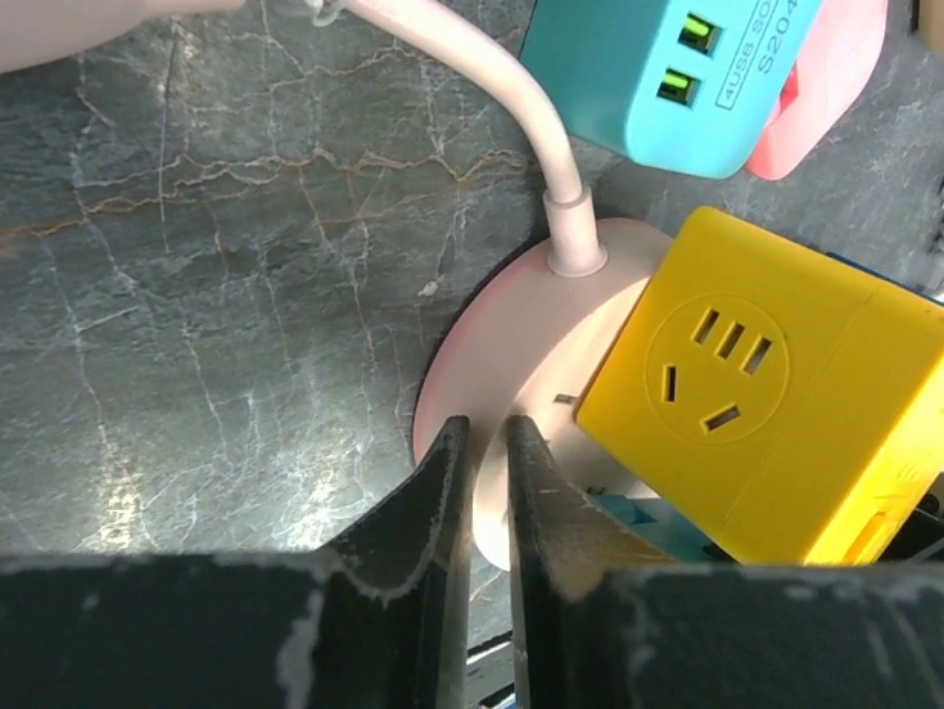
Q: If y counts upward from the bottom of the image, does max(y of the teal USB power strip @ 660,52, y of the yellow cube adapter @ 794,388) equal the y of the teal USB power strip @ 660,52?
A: Yes.
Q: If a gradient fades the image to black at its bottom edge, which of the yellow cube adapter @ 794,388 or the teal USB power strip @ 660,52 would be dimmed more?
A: The yellow cube adapter.
